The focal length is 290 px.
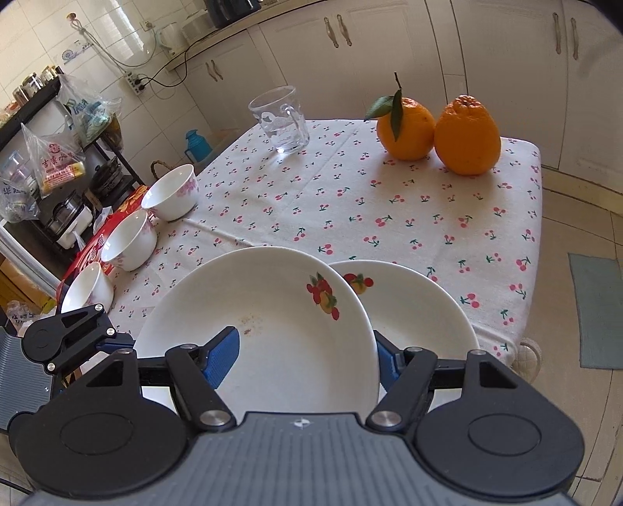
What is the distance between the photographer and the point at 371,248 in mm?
279

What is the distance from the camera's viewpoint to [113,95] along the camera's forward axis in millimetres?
1245

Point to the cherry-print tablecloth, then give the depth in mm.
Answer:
[389, 209], 301 mm

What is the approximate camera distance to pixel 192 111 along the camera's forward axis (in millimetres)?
1704

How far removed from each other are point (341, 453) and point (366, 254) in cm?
24.1

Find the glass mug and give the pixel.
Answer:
(280, 120)

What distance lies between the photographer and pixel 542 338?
0.582 metres

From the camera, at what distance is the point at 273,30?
95.9 cm

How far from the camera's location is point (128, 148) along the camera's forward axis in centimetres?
148.1

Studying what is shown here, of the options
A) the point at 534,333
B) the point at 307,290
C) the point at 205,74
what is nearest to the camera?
the point at 307,290

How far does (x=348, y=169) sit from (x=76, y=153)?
132.1cm

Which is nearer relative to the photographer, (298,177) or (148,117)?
(298,177)

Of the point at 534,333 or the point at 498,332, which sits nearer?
the point at 498,332

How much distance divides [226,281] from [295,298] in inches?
2.00

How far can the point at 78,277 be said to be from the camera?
0.394m

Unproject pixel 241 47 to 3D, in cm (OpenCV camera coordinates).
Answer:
(-30.3, -109.5, 111.3)

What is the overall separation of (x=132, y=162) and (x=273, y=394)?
6.202 feet

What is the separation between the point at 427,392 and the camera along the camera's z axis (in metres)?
0.072

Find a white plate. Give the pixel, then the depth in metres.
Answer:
[272, 330], 0.177 metres

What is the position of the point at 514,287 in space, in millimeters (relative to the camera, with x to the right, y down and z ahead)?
(179, 17, 196)
